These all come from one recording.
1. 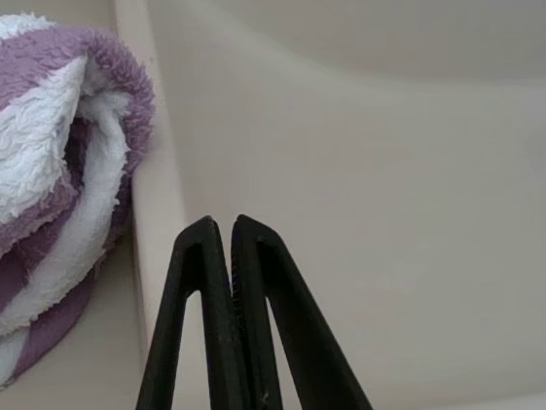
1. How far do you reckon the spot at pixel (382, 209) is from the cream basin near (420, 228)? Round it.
2 cm
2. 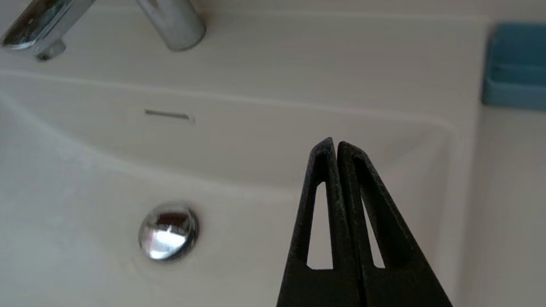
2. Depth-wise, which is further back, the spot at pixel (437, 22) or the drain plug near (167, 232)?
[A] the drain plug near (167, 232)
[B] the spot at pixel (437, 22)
[A]
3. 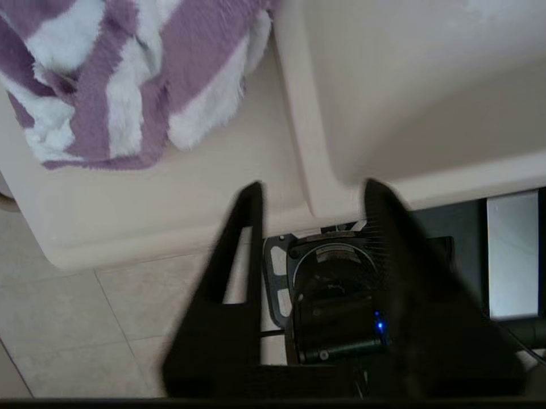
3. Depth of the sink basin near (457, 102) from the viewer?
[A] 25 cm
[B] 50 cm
[A]
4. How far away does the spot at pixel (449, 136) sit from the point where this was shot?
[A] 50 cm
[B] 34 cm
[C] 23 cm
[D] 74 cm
[C]
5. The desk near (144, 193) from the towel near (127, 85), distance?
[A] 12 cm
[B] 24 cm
[A]
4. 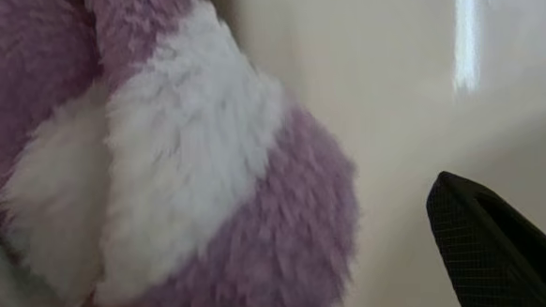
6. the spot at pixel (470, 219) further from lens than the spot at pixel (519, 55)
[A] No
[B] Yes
[A]
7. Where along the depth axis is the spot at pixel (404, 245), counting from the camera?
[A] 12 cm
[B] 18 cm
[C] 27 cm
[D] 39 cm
[C]
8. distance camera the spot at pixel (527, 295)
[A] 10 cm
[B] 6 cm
[A]
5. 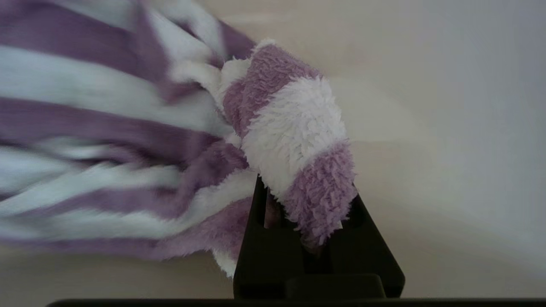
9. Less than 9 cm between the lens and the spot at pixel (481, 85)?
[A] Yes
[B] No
[B]
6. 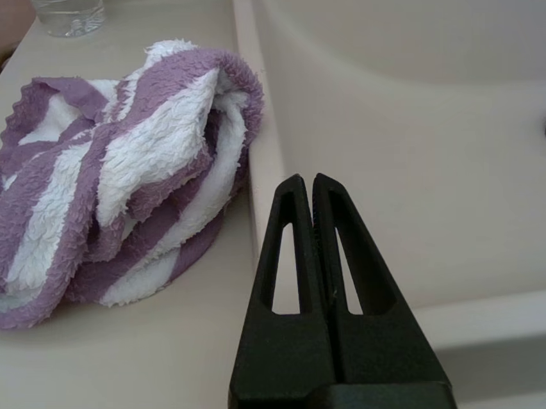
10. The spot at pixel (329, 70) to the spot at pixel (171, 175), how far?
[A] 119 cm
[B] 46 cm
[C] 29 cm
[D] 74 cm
[C]
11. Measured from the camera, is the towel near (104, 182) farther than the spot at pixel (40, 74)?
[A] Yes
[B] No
[B]
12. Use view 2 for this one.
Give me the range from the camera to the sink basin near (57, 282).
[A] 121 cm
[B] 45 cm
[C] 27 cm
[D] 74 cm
[B]
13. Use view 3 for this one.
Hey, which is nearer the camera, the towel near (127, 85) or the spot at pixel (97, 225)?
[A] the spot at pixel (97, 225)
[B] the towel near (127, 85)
[B]
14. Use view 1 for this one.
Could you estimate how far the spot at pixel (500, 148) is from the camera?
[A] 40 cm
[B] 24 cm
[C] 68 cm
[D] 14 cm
[A]
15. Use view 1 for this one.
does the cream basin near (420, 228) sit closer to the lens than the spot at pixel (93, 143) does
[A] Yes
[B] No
[B]
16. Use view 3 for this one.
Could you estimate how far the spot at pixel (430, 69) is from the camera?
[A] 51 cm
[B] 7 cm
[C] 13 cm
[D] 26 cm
[D]
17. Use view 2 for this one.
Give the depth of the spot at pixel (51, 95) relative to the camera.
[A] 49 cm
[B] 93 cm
[A]
